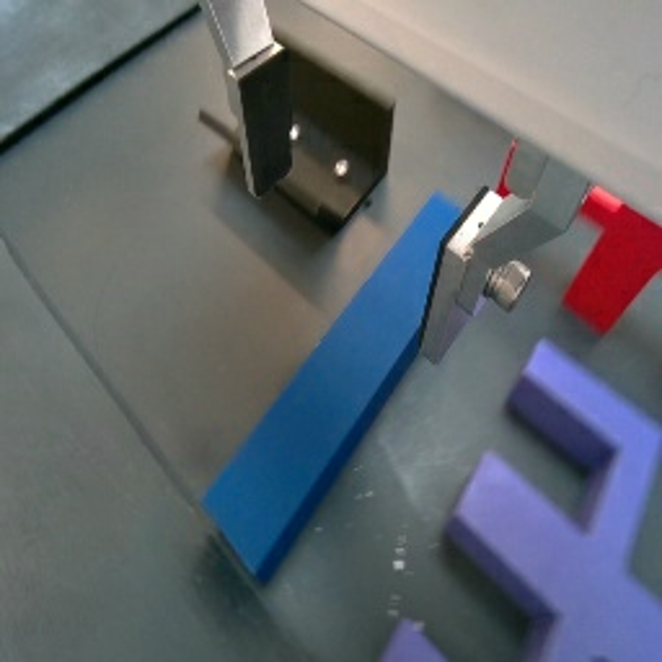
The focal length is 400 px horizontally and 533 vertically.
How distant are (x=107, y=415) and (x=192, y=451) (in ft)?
0.164

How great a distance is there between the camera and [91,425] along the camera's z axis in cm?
21.8

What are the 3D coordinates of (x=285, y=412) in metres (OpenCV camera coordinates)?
(-0.019, 0.031, 0.204)

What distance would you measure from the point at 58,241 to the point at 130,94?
13.6 centimetres

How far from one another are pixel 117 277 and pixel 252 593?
18.9 cm

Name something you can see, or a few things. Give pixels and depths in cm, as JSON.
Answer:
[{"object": "dark fixture", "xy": [324, 143], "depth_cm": 32.9}]

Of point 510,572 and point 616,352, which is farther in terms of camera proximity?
point 616,352

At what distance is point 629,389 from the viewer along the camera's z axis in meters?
0.243

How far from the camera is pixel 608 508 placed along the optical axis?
18.7 centimetres

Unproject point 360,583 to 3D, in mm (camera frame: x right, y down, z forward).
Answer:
(19, 96, 204)

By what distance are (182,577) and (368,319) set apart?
134 millimetres

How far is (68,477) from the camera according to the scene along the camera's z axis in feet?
0.624

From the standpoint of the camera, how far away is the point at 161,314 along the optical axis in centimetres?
27.2

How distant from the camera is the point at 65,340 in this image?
25.2 cm

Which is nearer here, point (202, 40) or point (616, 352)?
point (616, 352)

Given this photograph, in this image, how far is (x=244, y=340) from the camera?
0.263m

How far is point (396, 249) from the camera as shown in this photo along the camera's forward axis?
0.244 m
